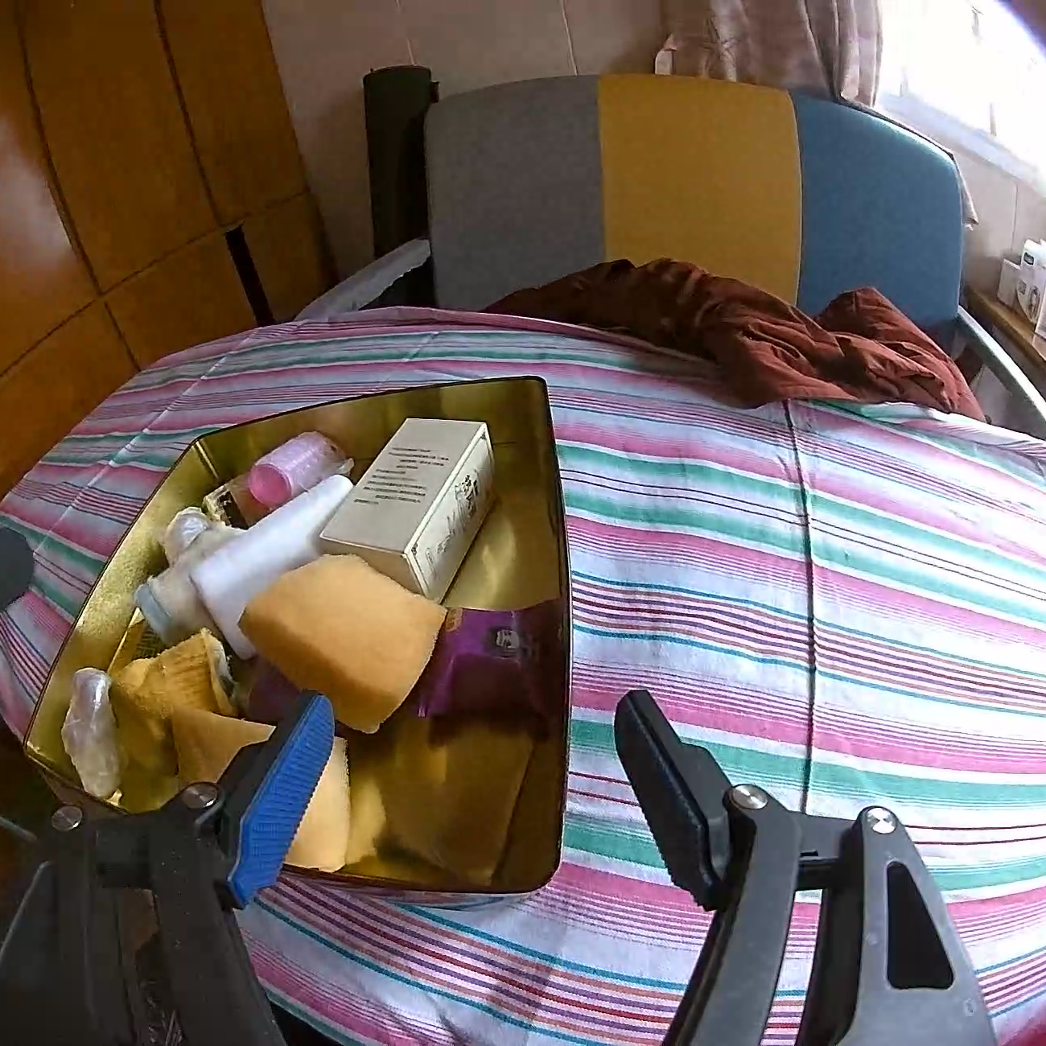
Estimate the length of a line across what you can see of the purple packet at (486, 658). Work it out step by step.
Actual span: about 4.6 cm
Opposite edges: (486, 717), (487, 610)
Span in pixels = sqrt((487 - 486)^2 + (717 - 610)^2) = 107 px
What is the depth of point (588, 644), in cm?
22.6
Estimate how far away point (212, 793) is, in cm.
7.1
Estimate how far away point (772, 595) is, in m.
0.223
